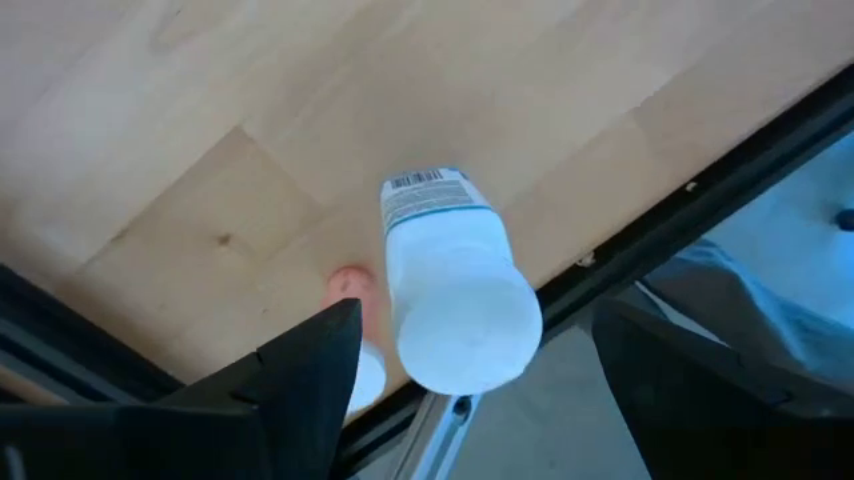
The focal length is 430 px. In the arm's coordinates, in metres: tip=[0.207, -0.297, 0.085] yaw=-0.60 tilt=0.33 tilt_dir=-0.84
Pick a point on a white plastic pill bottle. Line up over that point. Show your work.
White plastic pill bottle: pixel (454, 288)
Spot straight below the gripper: (469, 319)
Gap right in the image ≈ -0.003 m
Gap up in the image ≈ 0.006 m
Image right, in the arm's axes = (cos(yaw), sin(yaw)) = (cos(-0.60), sin(-0.60)) = (0.825, -0.565)
Image up, in the arm's axes = (-sin(yaw), cos(yaw)) = (0.565, 0.825)
Move = gap right × image right + gap up × image up = -0.003 × (0.825, -0.565) + 0.006 × (0.565, 0.825) = (0.001, 0.007) m
Target = tip + move = (0.207, -0.297) + (0.001, 0.007) = (0.208, -0.290) m
Length of the move = √(0.001² + 0.007²) = 0.007 m
Lined up already (within 0.02 m)? 0.007 < 0.02, so yes
